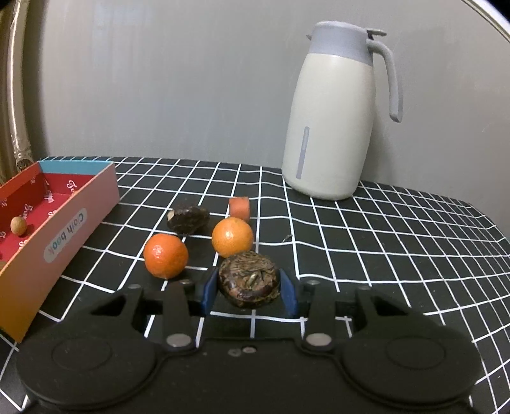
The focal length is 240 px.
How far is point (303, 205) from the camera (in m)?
0.319
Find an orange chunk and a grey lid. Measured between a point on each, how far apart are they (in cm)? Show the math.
Orange chunk: pixel (240, 207), depth ≈ 25.3 cm
Grey lid: pixel (340, 41), depth ≈ 22.9 cm
Difference in the image plane ≈ 25.1 cm
Depth difference = 25.3 - 22.9 = 2.4 cm
Total distance = sqrt(difference in the image plane^2 + depth difference^2) = sqrt(25.1^2 + 2.4^2) = 25.2 cm
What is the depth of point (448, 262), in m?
0.231
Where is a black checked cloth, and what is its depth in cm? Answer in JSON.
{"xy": [382, 239], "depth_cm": 26.7}
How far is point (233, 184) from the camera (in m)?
0.356
